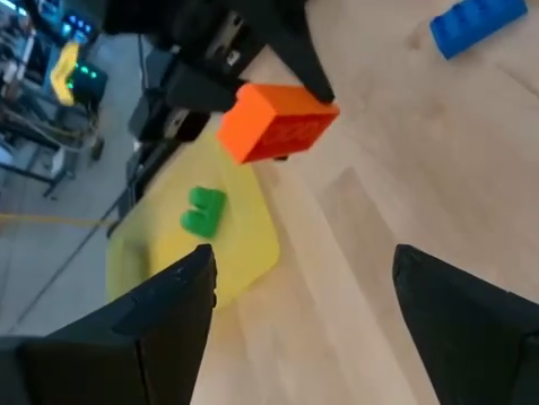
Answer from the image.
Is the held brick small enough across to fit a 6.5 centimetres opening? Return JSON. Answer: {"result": true}
